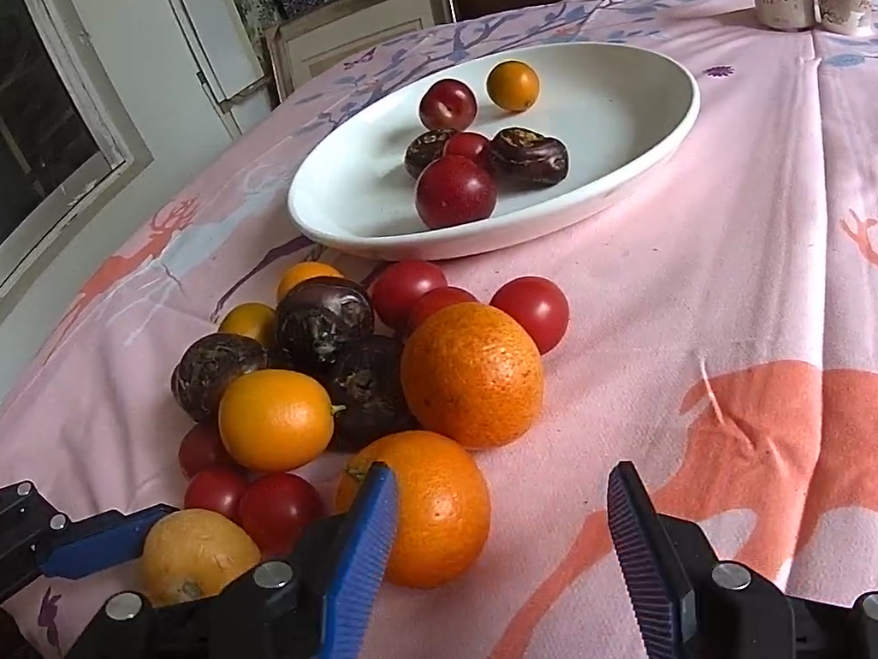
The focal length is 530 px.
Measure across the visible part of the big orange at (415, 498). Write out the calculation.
True span: about 4.3 cm
Edges: (375, 442), (466, 570)
Span in the image = sqrt((466 - 375)^2 + (570 - 442)^2) = 157 px
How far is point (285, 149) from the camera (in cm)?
48.8
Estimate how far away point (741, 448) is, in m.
0.14
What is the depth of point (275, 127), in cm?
55.9
